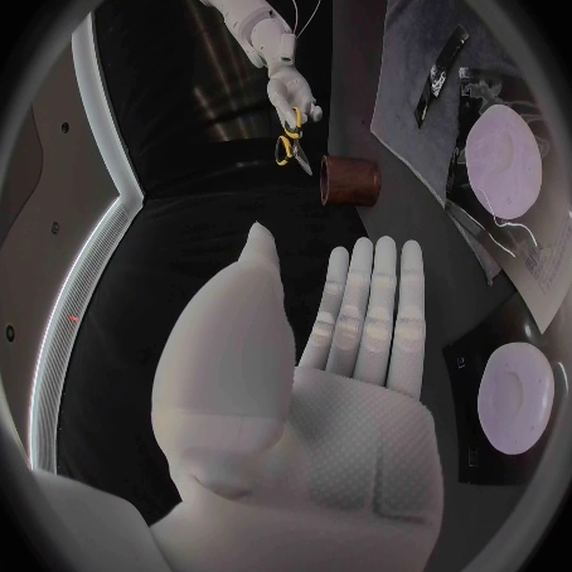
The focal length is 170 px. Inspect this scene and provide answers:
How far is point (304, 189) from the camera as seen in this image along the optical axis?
3.513 ft

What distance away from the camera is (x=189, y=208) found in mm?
1156

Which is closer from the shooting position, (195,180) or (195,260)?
(195,260)

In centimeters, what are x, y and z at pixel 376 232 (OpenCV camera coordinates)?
(19.6, -9.4, 33.4)

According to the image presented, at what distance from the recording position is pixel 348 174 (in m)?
0.283

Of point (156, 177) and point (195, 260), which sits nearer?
point (195, 260)

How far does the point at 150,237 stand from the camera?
1.078 meters

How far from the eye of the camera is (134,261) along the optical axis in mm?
973

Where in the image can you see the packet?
[505, 163]

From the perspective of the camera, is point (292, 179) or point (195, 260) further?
point (292, 179)

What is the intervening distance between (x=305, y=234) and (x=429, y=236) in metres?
0.720

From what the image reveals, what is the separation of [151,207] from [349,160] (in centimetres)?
183.7

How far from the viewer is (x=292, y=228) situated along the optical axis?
902 millimetres

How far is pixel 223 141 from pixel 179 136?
1.251 feet

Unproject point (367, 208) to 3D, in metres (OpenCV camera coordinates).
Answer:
(0.194, -0.150, 0.367)

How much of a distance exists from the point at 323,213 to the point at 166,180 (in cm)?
147.2

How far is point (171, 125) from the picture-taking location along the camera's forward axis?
0.946 metres

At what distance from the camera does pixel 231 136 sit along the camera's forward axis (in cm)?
113.6
